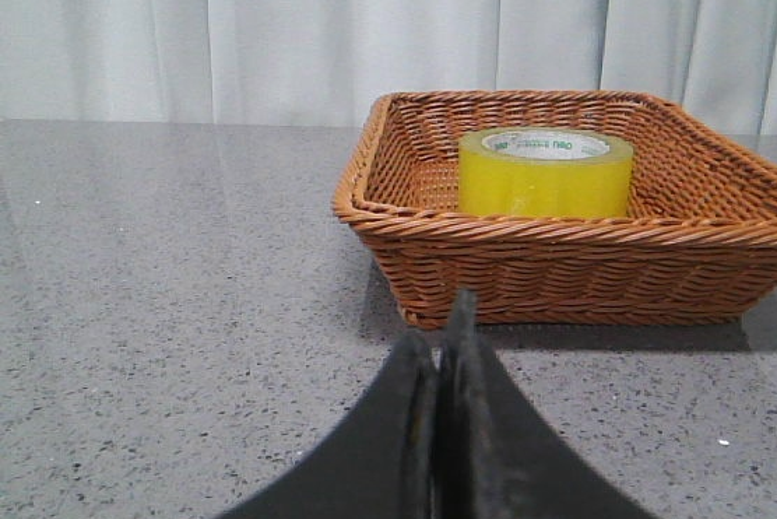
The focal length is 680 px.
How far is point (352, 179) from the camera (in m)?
0.346
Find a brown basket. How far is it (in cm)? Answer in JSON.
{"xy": [721, 225], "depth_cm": 29.9}
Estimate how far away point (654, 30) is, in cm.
74.5
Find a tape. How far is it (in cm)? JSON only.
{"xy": [541, 172], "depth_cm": 39.4}
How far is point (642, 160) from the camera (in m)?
0.545
